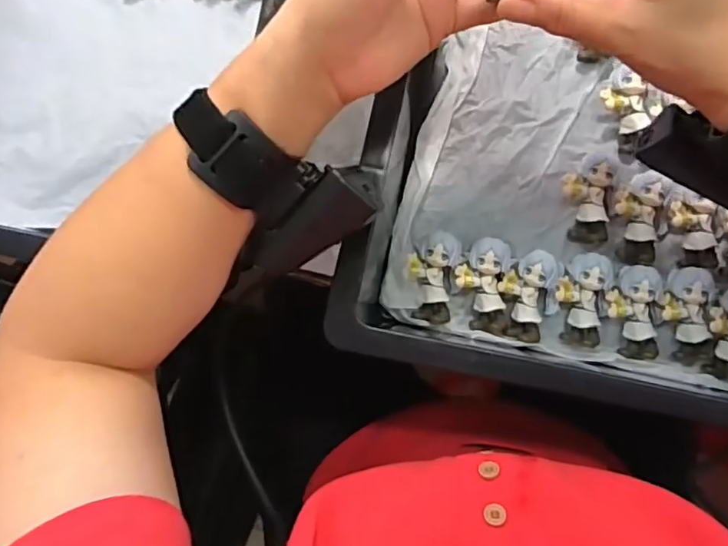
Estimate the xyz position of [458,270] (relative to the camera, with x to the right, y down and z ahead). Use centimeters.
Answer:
(6.5, -0.2, 37.5)

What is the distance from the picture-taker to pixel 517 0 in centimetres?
24.4

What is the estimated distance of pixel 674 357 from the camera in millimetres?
361

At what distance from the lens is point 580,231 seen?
0.38 m

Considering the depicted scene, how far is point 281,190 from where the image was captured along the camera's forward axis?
10.98 inches

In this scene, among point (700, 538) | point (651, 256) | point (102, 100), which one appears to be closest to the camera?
point (700, 538)

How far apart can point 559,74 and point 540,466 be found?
269 mm

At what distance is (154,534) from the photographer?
0.796 ft

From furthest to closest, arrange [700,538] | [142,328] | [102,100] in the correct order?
[102,100]
[142,328]
[700,538]

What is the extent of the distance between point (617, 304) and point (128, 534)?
300mm

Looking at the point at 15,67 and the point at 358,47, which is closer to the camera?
the point at 358,47

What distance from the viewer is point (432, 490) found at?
29.3cm

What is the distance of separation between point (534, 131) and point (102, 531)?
338 millimetres

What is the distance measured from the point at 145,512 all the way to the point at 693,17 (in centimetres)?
30.8

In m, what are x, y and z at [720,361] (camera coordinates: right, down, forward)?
(0.239, 0.059, 0.353)

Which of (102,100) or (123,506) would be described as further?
(102,100)

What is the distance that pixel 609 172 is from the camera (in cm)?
36.3

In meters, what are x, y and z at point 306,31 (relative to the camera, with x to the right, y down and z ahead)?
(-0.023, -0.099, 0.239)

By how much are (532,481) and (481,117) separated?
0.25 meters

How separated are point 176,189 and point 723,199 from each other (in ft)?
0.94

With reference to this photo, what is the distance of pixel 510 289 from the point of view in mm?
367

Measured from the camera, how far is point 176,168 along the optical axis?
261 mm
